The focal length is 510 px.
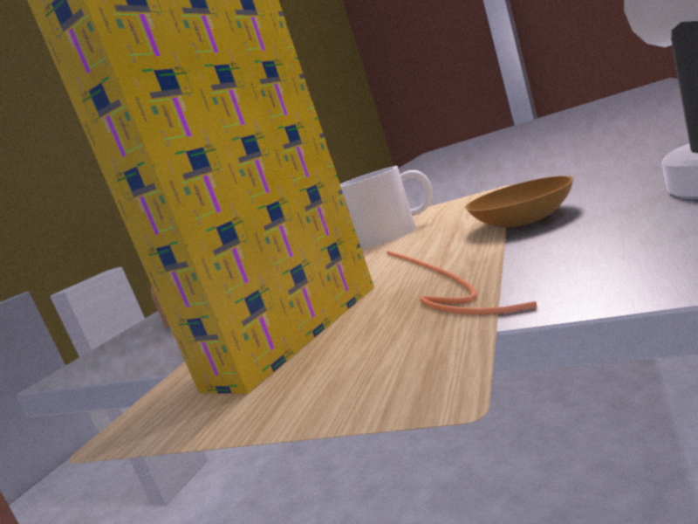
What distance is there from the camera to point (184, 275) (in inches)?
13.57

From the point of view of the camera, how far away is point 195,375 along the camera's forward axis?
38.2 centimetres

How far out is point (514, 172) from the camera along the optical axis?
35.31 inches

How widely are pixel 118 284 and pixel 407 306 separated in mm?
1539

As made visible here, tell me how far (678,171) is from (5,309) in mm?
2545

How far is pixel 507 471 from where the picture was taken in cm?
135.4

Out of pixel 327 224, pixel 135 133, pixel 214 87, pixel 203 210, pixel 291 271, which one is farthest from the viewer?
pixel 327 224

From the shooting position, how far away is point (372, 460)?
1.590 m

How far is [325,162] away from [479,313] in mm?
202

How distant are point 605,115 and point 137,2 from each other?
4.055ft

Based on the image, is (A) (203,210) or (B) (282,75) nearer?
(A) (203,210)

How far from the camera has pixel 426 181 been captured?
700mm

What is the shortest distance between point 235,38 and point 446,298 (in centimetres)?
25.8

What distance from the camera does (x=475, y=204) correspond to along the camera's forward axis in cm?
59.9

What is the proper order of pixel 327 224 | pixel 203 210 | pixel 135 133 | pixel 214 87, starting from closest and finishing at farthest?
pixel 135 133
pixel 203 210
pixel 214 87
pixel 327 224

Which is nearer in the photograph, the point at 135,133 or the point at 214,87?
the point at 135,133

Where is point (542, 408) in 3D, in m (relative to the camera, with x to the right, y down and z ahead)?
(0.590, 0.446, 1.562)

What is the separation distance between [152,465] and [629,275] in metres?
1.732

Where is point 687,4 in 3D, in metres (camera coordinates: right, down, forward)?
(0.265, -0.201, 0.400)

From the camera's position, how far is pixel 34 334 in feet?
7.623

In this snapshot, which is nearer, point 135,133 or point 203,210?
point 135,133

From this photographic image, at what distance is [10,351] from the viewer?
222.1 cm

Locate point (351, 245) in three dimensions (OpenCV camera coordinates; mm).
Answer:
(2, -15, 480)
